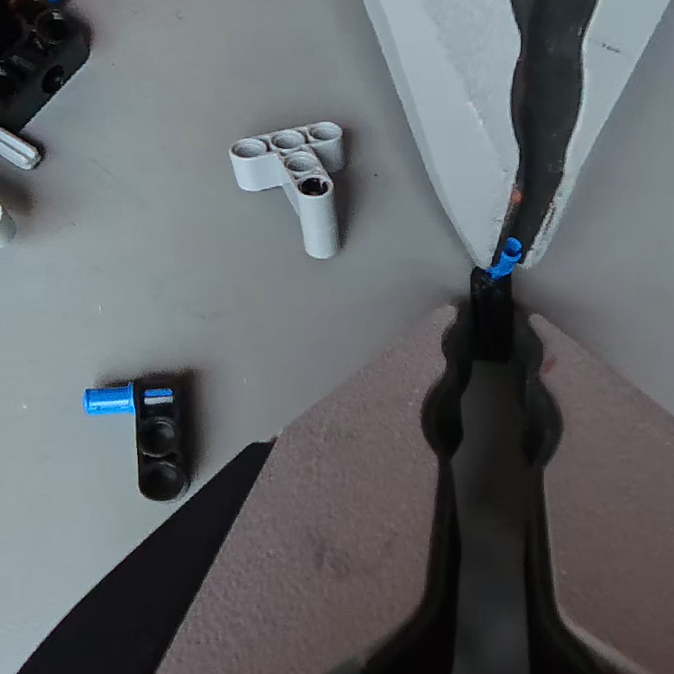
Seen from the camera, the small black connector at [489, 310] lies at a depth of 148 mm.
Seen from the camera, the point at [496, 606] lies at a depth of 136 mm.
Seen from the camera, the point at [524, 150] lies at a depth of 131 mm.
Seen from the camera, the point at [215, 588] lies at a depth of 78 mm.
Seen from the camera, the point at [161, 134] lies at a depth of 159 mm.
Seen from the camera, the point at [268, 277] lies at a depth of 152 mm.
